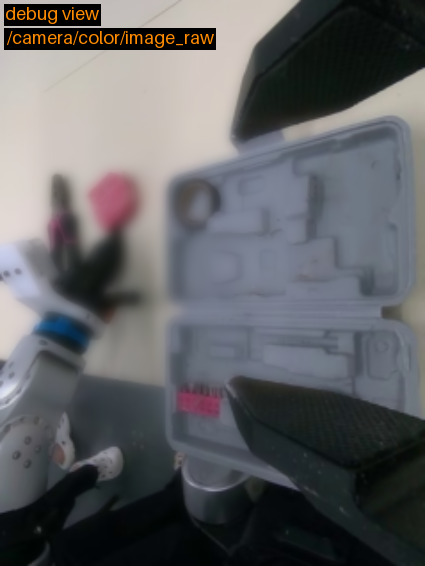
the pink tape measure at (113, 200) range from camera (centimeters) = 36.5
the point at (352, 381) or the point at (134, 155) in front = point at (352, 381)
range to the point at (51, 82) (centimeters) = 46.8
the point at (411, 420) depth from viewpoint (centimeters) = 6.9
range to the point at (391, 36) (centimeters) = 6.1
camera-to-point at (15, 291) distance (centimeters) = 31.6
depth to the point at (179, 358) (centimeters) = 32.0
